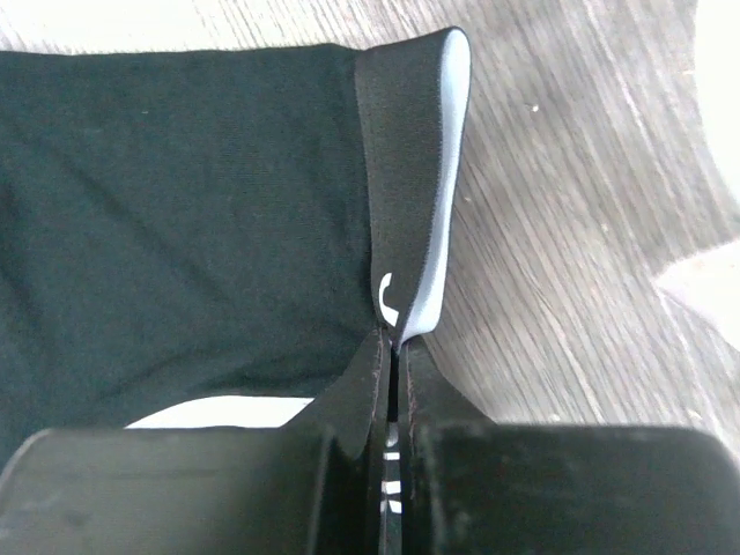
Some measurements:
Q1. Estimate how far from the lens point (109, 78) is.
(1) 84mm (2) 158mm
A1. 2

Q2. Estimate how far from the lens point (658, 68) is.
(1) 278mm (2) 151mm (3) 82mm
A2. 2

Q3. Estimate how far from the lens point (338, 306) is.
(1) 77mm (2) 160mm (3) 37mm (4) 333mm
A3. 2

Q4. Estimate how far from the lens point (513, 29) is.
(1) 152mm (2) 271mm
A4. 1

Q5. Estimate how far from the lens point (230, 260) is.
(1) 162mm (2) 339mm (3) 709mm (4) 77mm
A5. 1

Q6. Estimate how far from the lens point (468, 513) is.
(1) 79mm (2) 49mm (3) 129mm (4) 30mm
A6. 4

